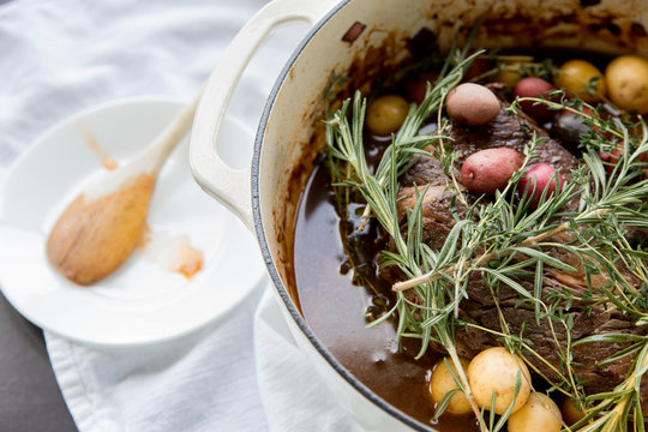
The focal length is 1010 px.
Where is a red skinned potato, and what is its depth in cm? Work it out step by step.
Position in the image: (490, 169)
Opposite edges: (461, 181), (521, 156)
Size in pixels = √((521 - 461)² + (181 - 156)²) = 65 px
Real size ≈ 3.6 cm
Depth = focal length · real size / size in pixels = 1010 · 3.6 / 65 = 55.9 cm
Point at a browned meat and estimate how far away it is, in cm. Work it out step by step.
Position in the image: (509, 297)
Opposite edges: (451, 131), (588, 390)
Size in pixels = √((588 - 451)² + (390 - 131)²) = 293 px
Real size ≈ 16.1 cm
Depth = focal length · real size / size in pixels = 1010 · 16.1 / 293 = 55.5 cm
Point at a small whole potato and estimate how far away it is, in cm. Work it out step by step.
Position in the image: (498, 379)
Opposite edges: (478, 354), (521, 407)
Size in pixels = √((521 - 478)² + (407 - 354)²) = 68 px
Real size ≈ 3.6 cm
Depth = focal length · real size / size in pixels = 1010 · 3.6 / 68 = 53.5 cm
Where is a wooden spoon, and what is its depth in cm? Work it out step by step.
Position in the image: (112, 211)
Opposite edges: (64, 274), (198, 96)
Size in pixels = √((198 - 64)² + (274 - 96)²) = 223 px
Real size ≈ 15.4 cm
Depth = focal length · real size / size in pixels = 1010 · 15.4 / 223 = 69.7 cm
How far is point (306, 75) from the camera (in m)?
0.597
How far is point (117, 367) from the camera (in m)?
0.662
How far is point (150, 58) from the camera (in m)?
0.775
